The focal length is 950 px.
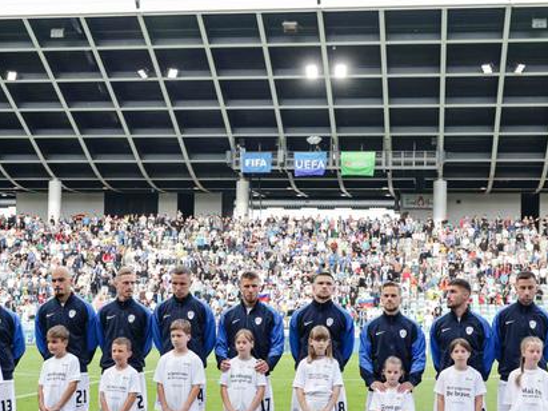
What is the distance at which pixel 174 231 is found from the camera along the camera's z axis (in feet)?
152

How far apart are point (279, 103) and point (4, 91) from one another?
43.7 feet

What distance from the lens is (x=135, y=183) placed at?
53788 mm

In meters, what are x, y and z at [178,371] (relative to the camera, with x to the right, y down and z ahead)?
(-0.85, 1.47, 8.26)

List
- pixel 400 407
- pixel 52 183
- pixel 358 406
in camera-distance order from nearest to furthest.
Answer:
pixel 400 407, pixel 358 406, pixel 52 183

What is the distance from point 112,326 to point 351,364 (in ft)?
59.3

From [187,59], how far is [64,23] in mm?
5869

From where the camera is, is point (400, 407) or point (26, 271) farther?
point (26, 271)

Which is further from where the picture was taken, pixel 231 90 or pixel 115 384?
pixel 231 90

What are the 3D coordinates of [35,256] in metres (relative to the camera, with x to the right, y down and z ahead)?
(-11.08, 2.37, 43.37)

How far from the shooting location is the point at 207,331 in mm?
9013

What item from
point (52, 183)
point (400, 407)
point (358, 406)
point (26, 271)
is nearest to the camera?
point (400, 407)

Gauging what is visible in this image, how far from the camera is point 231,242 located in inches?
1748

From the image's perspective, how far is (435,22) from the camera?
42.7 m

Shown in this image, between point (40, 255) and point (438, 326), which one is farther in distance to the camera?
point (40, 255)

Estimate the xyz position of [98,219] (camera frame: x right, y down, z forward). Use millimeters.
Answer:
(-9799, 777, 52295)

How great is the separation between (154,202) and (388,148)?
1541 centimetres

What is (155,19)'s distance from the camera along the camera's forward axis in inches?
1694

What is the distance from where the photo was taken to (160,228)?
4609 centimetres

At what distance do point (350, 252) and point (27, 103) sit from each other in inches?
698

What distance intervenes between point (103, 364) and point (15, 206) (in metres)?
51.3

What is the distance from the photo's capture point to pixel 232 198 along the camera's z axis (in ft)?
182

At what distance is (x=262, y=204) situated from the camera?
5836 cm
